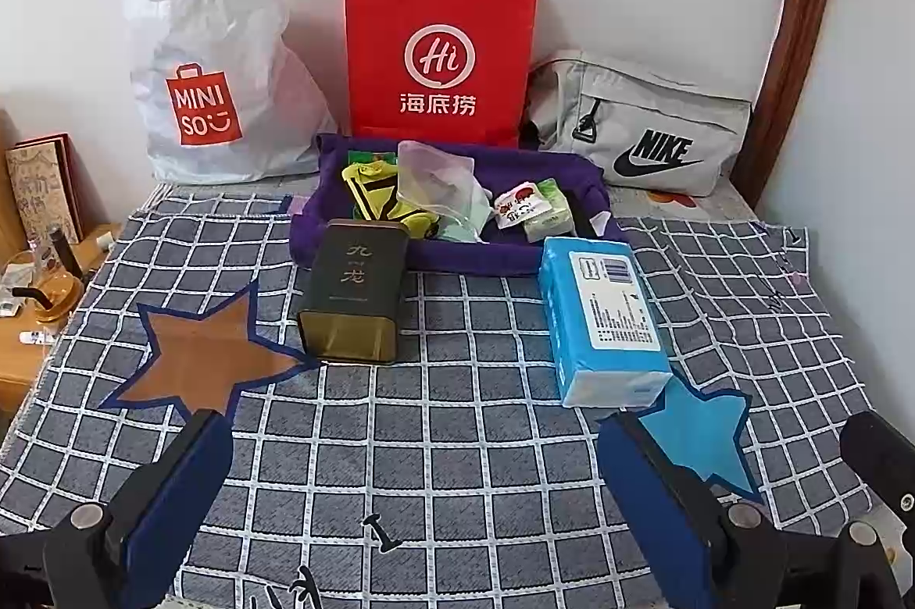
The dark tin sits 38 centimetres from the camera.
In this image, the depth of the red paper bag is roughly 54 centimetres.
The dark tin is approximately 8 centimetres in width.
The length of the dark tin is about 13 centimetres.
